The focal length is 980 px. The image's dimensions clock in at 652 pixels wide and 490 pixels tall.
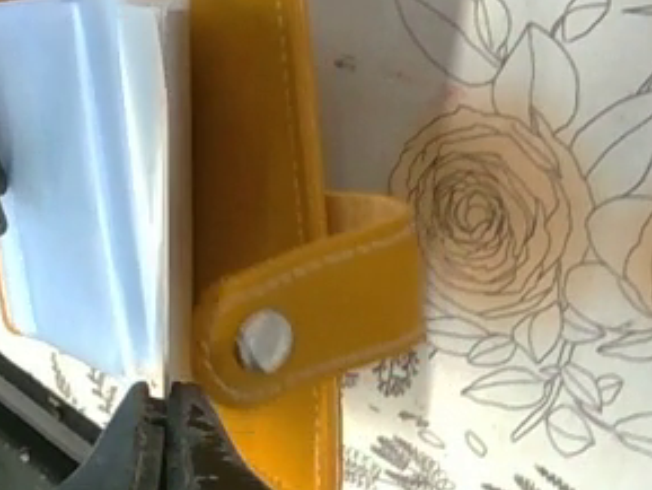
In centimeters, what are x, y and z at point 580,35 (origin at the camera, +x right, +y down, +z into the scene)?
(3.9, -3.3, 16.2)

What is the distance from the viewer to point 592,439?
7.09 inches

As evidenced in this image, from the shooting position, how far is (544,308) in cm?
17.9

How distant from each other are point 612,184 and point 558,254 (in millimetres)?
16

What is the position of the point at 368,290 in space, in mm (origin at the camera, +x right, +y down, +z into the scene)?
(6, 8, 169)

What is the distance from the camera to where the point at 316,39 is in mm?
194

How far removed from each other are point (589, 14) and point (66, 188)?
12.7cm

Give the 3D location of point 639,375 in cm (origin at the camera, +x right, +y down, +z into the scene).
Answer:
(5.1, 2.2, 17.1)

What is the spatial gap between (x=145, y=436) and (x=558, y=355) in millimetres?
90

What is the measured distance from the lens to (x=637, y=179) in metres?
0.163

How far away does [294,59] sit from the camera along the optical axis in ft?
0.553

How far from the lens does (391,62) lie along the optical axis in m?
0.185

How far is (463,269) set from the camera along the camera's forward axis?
0.188 m

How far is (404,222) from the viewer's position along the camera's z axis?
0.563 feet

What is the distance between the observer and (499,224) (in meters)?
0.181
